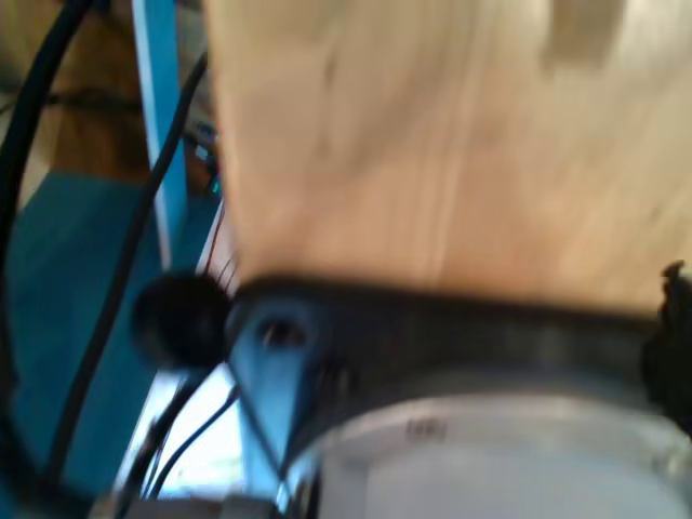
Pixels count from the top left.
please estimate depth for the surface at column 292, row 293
It's about 5.4 in away.
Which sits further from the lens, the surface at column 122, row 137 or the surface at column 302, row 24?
The surface at column 122, row 137 sits farther back.
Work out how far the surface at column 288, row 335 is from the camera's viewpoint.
I'd say 5.7 in.
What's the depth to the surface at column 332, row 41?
The depth is 4.1 in.
